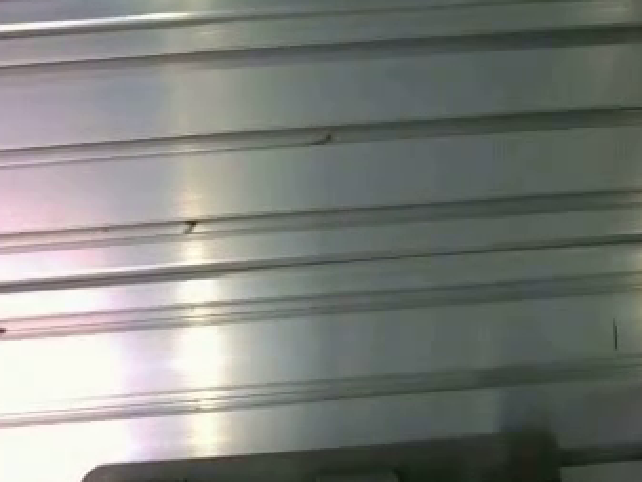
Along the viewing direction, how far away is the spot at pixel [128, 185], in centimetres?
36.4
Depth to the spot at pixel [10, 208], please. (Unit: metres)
0.361
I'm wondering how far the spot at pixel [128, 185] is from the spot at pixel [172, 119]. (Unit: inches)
1.5
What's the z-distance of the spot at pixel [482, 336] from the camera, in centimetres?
35.2
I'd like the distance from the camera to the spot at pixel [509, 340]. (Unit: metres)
0.352
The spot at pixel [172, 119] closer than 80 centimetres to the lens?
Yes
